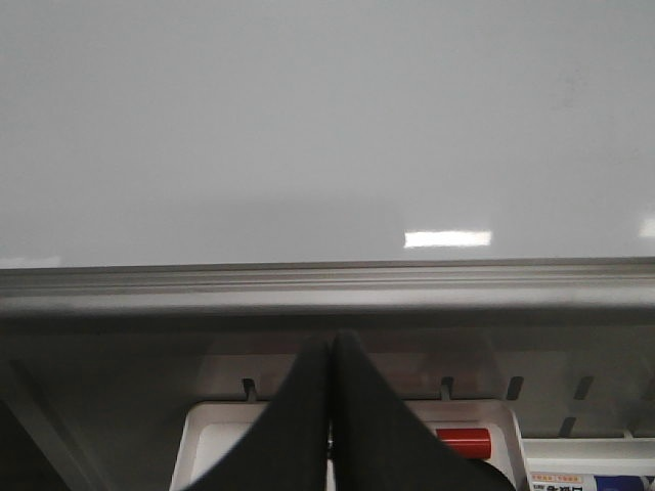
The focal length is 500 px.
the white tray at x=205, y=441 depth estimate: 12 in
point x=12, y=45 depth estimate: 8 in
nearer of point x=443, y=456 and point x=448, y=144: Point x=443, y=456
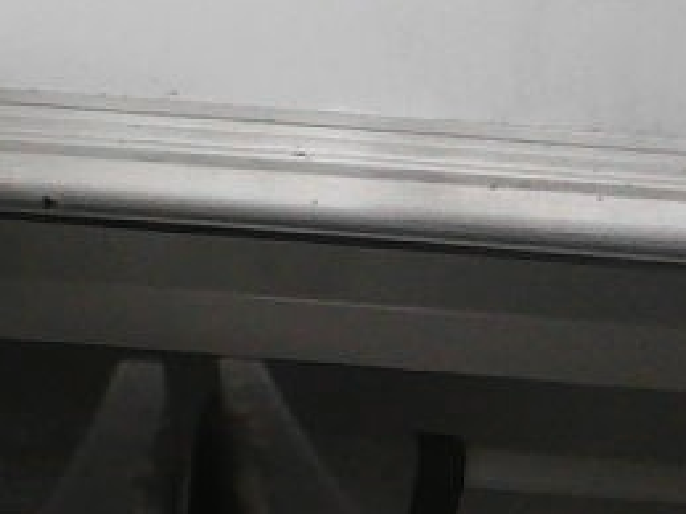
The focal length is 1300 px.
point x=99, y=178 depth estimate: 9 in
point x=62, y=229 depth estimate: 9 in
